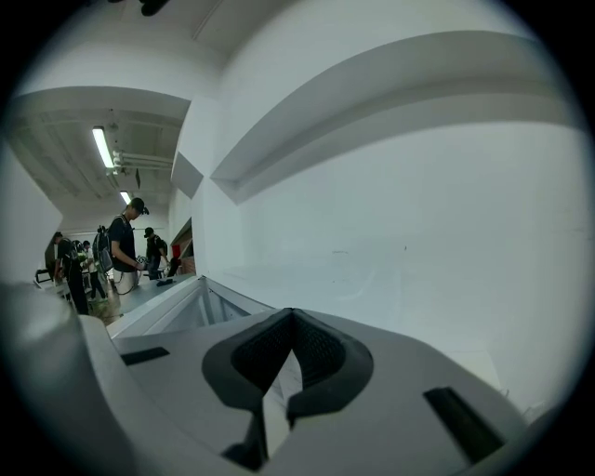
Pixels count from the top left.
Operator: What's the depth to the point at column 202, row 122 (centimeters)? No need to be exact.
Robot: Approximately 60 centimeters.
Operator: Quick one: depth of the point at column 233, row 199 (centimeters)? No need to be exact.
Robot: Approximately 76 centimeters.
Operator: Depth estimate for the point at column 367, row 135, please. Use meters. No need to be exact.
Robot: Approximately 0.32 meters.
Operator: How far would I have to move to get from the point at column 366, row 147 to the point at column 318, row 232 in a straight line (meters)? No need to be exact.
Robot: Approximately 0.29 meters.
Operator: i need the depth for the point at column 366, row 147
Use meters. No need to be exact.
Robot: Approximately 0.33 meters.
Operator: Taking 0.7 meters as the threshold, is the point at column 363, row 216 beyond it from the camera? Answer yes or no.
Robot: No.
